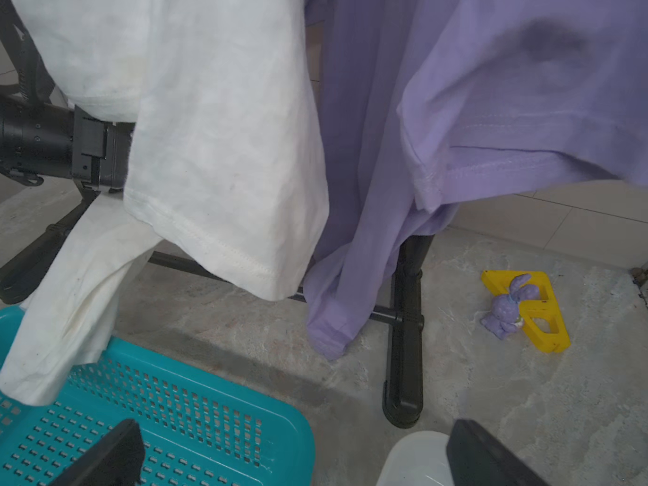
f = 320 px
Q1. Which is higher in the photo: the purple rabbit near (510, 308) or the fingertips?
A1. The purple rabbit near (510, 308)

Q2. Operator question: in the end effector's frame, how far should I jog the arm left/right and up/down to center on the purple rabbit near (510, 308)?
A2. Right: 27.4 centimetres, down: 15.3 centimetres

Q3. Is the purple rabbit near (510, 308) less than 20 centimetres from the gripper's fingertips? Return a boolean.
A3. False

